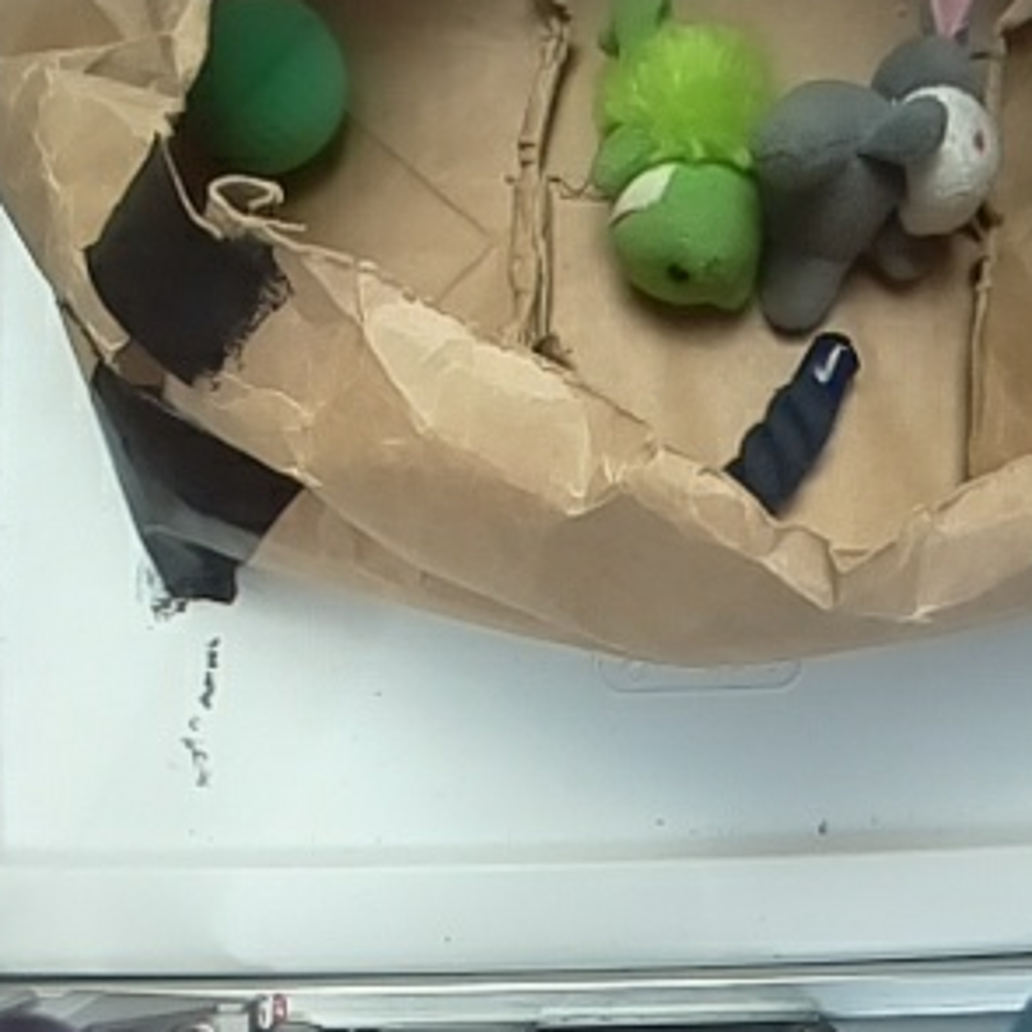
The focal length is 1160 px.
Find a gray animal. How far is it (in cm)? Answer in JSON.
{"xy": [869, 173], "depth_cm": 24.2}
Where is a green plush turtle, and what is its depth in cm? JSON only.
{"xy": [690, 85], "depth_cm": 24.6}
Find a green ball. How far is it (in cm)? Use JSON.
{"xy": [271, 92], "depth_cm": 25.9}
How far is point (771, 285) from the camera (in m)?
0.27
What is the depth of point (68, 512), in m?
0.29
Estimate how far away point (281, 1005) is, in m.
0.28
